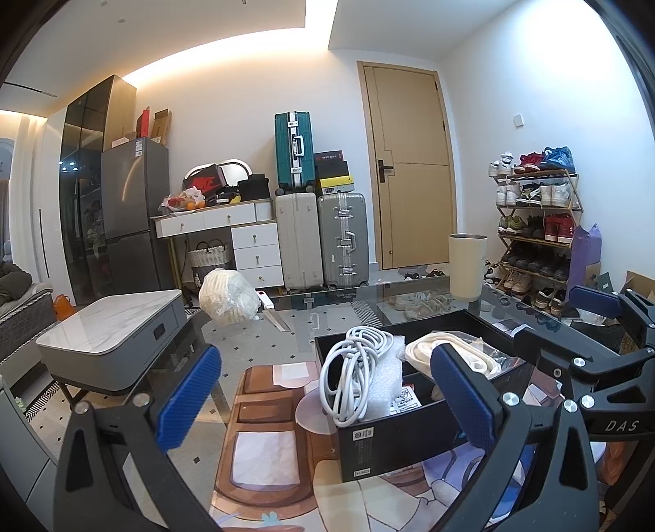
larger camera distance pixel (x=194, y=306) or pixel (x=310, y=382) = pixel (x=194, y=306)
greater camera distance (pixel (x=386, y=188), pixel (x=218, y=458)) = pixel (x=386, y=188)
deeper of pixel (x=382, y=390) and pixel (x=210, y=103) = pixel (x=210, y=103)
pixel (x=428, y=309) camera distance (inches) = 17.3
true distance pixel (x=382, y=390) to pixel (x=218, y=458) (inches) = 6.2
